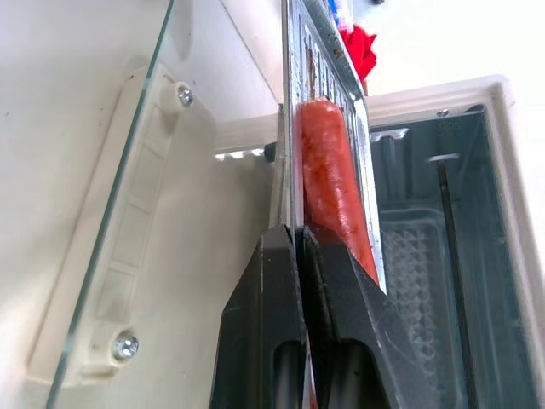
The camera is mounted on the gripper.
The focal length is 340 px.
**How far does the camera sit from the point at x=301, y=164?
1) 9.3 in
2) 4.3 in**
2

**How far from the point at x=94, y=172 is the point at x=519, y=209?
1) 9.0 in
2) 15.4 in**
1

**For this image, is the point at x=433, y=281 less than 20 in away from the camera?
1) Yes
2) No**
1

